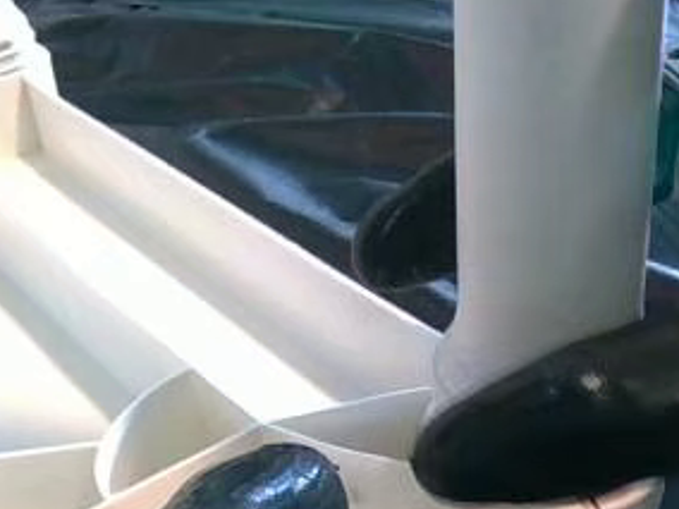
> What depth would a depth sensor at the camera report for the point at (536, 450)? Round it. Answer in a sentence.
It's roughly 14 cm from the lens.
> checking depth order, the point at (89, 13) or the point at (433, 402) nearer the camera? Tell me briefly.
The point at (433, 402).
> How far off is the point at (591, 103) from whoever took this picture? Round it. Answer in a sentence.
I'd estimate 16 cm.
> Depth to the point at (383, 41), please. Round it. Answer in a sentence.
Its depth is about 46 cm.
> Please tell me the depth of the point at (228, 132) as seen from the camera. Round it. Tell me briefly.
40 cm, roughly.
> How far do you reckon the point at (433, 402) is from the point at (574, 321)? Round it. Tell me briefly.
About 3 cm.
> Length of the straight line joining the point at (591, 103) and the point at (228, 132)? Round it. Tell me briefly.
Roughly 26 cm.
> i need the depth for the point at (574, 321)
Round it. Tell me briefly.
Roughly 17 cm.
